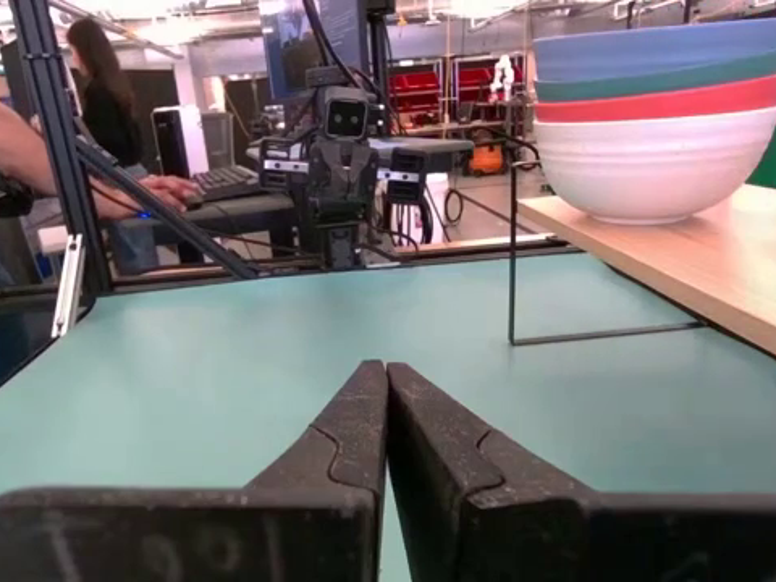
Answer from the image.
Operator: Can you see if the green bowl @ (x=757, y=65) is left of the fingertips?
Robot: No
Operator: right shift needed to reach the white bowl @ (x=642, y=170)?
Robot: Yes
Operator: Is the white bowl @ (x=642, y=170) beyond where the jaws end up after a 50 centimeters advance along their pointing direction?
Robot: No
